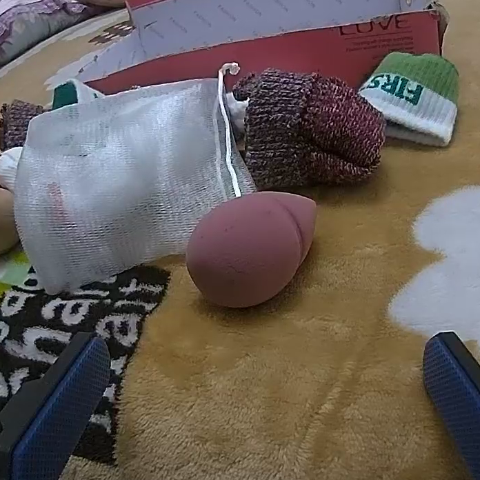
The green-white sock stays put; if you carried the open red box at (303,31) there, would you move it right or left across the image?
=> Right.
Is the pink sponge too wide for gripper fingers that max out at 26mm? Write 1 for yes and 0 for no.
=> 1
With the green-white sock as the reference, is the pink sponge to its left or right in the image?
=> Left.
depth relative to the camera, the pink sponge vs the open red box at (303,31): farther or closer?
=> Closer.
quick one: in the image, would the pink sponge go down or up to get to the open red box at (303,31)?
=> Up.
